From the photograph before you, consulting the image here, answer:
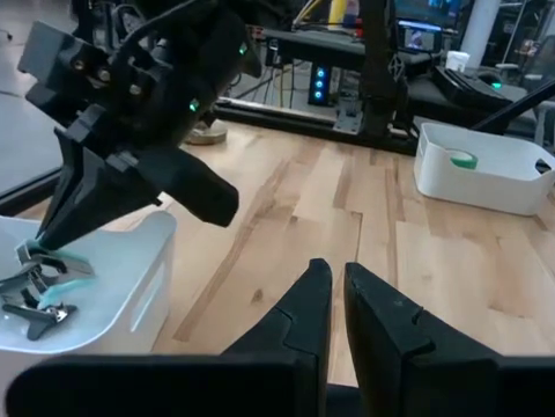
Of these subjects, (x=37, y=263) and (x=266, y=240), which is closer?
(x=37, y=263)

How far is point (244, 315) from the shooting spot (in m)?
0.338

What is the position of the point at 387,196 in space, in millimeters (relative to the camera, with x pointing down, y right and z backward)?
(-18, 164, -546)

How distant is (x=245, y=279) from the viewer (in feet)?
1.225

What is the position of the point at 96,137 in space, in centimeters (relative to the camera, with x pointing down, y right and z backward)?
(-4.5, -11.3, -24.3)

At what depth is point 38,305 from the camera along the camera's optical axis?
30.6 cm

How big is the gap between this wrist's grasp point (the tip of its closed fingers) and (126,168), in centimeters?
18.4

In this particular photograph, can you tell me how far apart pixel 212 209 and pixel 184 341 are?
0.133 m

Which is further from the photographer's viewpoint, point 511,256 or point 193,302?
point 511,256

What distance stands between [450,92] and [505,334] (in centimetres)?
78.1

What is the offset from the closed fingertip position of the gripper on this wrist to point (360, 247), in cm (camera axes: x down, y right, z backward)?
(2.5, 7.9, -32.1)

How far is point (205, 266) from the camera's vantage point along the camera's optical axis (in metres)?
0.384

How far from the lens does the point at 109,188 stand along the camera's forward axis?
25.4 cm

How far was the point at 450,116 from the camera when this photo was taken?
0.944 metres

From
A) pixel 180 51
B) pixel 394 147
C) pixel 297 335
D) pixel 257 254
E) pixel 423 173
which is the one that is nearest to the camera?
pixel 297 335

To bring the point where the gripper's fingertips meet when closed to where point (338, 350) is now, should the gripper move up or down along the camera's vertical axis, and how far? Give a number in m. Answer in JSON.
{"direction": "down", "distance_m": 0.101}

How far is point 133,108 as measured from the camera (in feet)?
0.794

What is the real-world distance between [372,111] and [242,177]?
33.2cm

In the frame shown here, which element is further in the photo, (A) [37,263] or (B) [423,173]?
(B) [423,173]

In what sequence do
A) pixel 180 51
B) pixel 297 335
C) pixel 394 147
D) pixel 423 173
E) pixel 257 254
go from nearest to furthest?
pixel 297 335 → pixel 180 51 → pixel 257 254 → pixel 423 173 → pixel 394 147

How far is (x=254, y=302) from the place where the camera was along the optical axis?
0.351 m

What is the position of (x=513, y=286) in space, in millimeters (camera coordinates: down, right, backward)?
(87, 264, -396)

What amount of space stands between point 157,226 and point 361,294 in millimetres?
245

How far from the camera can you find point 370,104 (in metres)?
0.727

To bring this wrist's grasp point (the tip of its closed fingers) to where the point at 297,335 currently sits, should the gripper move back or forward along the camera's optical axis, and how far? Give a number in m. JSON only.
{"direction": "back", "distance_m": 0.044}

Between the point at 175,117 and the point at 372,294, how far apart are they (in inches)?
8.17

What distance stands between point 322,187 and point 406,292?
8.64 inches
